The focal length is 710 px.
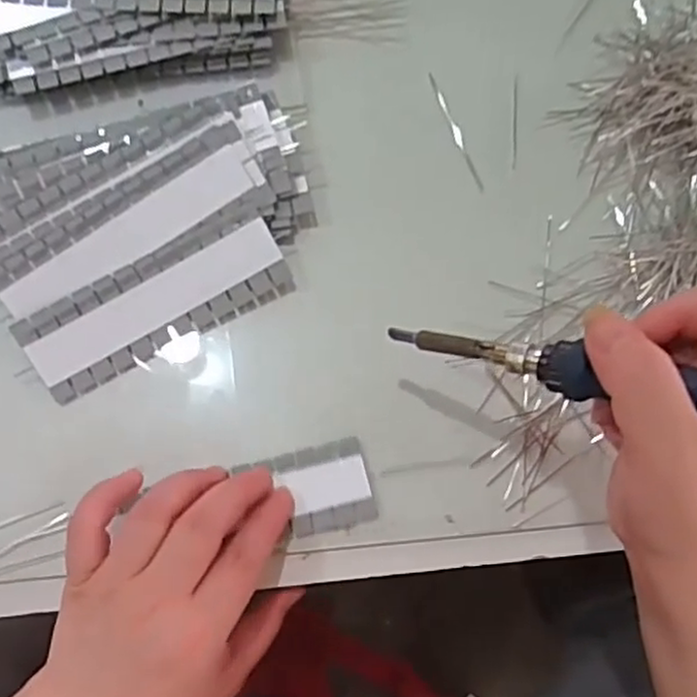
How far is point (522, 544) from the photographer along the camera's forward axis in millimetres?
338

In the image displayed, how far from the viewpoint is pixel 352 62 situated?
398mm

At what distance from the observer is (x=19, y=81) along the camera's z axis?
1.213ft

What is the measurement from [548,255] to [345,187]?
10.7 cm

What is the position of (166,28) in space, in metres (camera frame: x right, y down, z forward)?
(-0.085, -0.142, 0.380)

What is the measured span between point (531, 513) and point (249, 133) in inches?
8.80

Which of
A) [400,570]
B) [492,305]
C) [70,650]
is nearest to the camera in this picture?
[70,650]

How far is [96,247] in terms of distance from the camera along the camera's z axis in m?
0.348

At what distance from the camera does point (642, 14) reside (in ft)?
1.342

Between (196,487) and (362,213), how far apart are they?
0.533 ft

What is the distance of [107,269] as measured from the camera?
34.8 cm

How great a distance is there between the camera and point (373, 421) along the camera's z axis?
34.9cm

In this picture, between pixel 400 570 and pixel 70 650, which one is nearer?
pixel 70 650

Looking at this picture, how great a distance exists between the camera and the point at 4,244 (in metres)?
0.344

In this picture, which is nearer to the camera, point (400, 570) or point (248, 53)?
point (400, 570)

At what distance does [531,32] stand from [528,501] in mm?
238

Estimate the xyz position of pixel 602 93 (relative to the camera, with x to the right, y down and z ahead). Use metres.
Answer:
(0.129, -0.121, 0.397)

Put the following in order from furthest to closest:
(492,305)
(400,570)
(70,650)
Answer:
1. (492,305)
2. (400,570)
3. (70,650)

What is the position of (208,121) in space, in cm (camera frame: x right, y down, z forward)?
(-6.4, -9.7, 36.0)

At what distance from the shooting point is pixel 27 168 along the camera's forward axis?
1.150 ft

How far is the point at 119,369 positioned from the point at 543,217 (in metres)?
0.223

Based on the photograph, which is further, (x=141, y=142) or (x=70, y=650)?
(x=141, y=142)

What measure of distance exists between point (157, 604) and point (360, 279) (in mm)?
185
